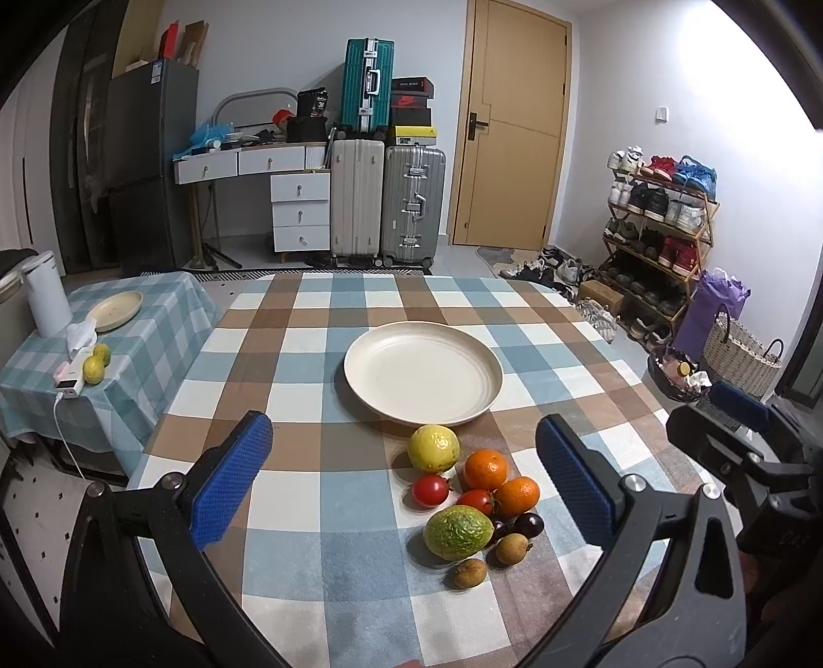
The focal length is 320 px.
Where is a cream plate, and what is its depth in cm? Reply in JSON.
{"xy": [412, 372], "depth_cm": 40.8}
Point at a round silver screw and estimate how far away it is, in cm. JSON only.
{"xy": [636, 483], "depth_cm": 6.1}
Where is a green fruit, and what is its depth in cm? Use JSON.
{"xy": [455, 532], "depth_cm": 18.9}
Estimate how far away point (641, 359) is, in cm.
126.1
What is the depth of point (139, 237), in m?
1.482
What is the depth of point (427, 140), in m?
1.692
